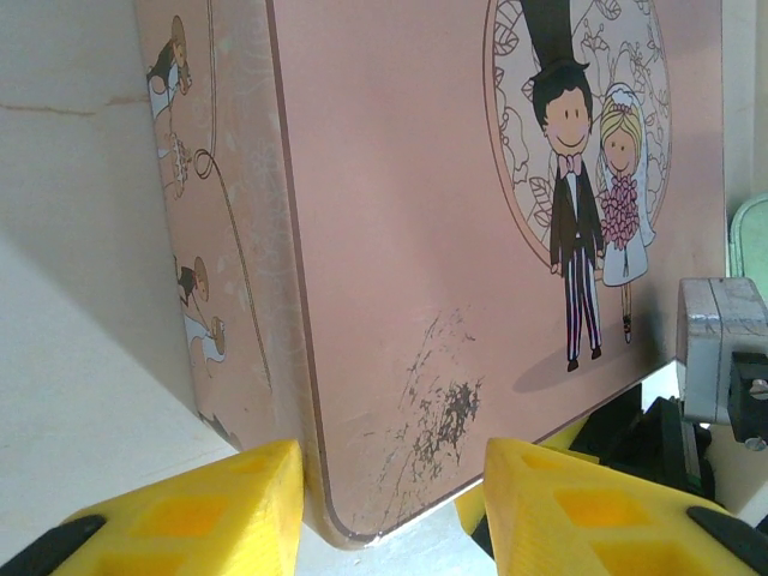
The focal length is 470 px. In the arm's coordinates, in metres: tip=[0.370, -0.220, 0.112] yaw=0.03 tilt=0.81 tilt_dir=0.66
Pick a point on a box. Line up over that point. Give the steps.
Box: pixel (436, 249)
Spot straight below the gripper: (369, 453)
Error right in the image ≈ 0.018 m
Error up in the image ≈ 0.043 m
Image right, in the arm's axes = (cos(yaw), sin(yaw)) = (cos(0.03), sin(0.03)) = (1.000, 0.030)
Image up, in the arm's axes = (-sin(yaw), cos(yaw)) = (-0.030, 1.000)
Move = error right × image right + error up × image up = 0.018 × (1.000, 0.030) + 0.043 × (-0.030, 1.000) = (0.017, 0.044) m
Goal = tip + move = (0.370, -0.220) + (0.017, 0.044) = (0.387, -0.176) m
Distance to move = √(0.017² + 0.044²) = 0.047 m
Already lined up (within 0.02 m)? 0.047 ≥ 0.02, so no
